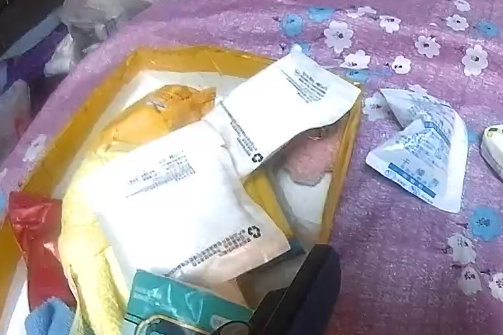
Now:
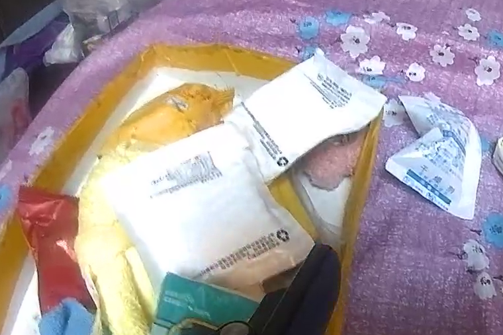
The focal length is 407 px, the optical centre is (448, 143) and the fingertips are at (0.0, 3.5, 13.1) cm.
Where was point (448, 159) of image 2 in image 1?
[431, 151]
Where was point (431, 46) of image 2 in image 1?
[416, 37]
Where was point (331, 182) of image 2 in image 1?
[312, 178]
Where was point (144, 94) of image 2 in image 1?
[130, 98]
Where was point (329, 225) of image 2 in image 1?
[306, 222]
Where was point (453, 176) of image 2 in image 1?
[436, 169]
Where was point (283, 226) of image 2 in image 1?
[255, 222]
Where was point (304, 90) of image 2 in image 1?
[280, 86]
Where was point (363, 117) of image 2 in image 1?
[338, 111]
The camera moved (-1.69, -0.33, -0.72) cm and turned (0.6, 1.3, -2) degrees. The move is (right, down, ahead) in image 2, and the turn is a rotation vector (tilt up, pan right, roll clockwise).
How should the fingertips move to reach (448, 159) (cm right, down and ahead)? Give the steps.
In image 1: (431, 151)
Lens distortion: small
Corrected for the turn = (431, 151) rotated by (-0.6, -1.3, 2) degrees = (421, 155)
Parallax in x = 421 − 448 = -27 px
Pixels from centre = 421 − 448 = -27 px
Depth = (focal length × move right − pixels from centre × move ahead) ÷ parallax = (407 × (-1.69) − (-27) × (-0.72)) ÷ (-27) = (-687.83 − 19.44) ÷ (-27) = -707.27 ÷ (-27) = 26.2 cm
Right of the camera = (x − centre x) × depth ÷ focal length = (448 − 448) × 26.2 ÷ 407 = 0.0 cm
Down from the camera = (y − centre y) × depth ÷ focal length = (159 − 143) × 26.2 ÷ 407 = 1.0 cm
From the fingertips = (right, down, depth) − fingertips = (0.0, 1.0, 26.2) − (0.0, 3.5, 13.1) = (0.0, -2.5, 13.1) cm
Between the fingers? no
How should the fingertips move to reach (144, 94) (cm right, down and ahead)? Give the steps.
In image 1: (130, 98)
Lens distortion: too large to triangulate
Depth ≈ 23.5 cm
Right of the camera ≈ -22.2 cm
Down from the camera ≈ -3.6 cm
From the fingertips = (right, down, depth) − fingertips = (-22.2, -3.6, 23.5) − (0.0, 3.5, 13.1) = (-22.2, -7.1, 10.4) cm
Between the fingers? no
